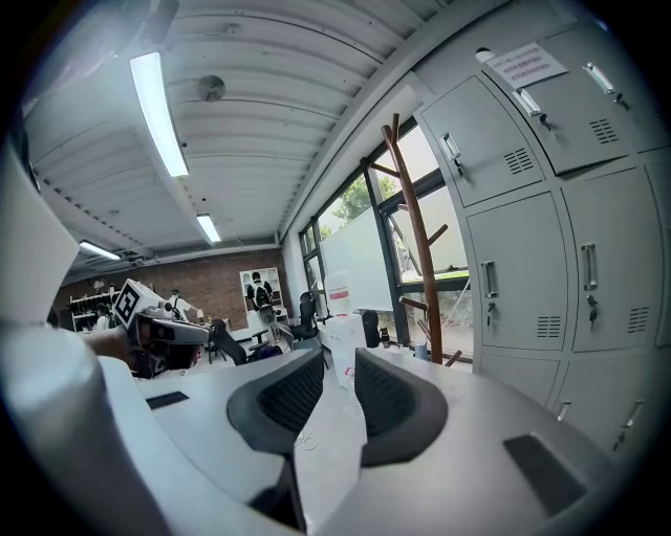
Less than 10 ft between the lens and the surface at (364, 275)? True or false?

true

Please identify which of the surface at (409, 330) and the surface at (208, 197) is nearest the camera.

the surface at (409, 330)

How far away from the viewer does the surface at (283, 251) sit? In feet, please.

14.8 ft

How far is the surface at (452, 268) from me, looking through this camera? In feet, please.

4.0 ft

